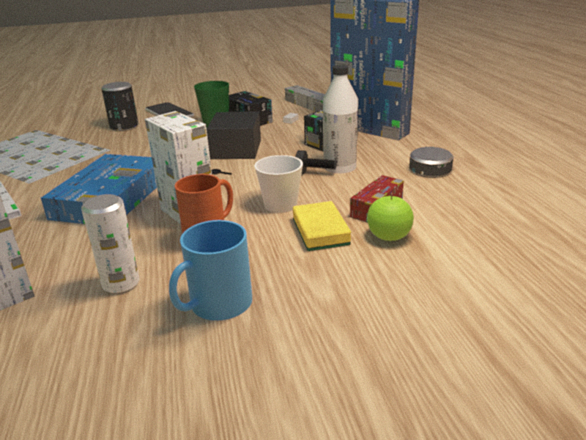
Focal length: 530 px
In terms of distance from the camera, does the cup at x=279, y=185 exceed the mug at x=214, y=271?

Yes

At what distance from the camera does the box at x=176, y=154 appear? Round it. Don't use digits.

Eighty-four centimetres

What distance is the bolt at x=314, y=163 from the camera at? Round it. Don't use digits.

One hundred six centimetres

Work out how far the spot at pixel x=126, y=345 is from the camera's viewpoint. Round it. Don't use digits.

Sixty-six centimetres

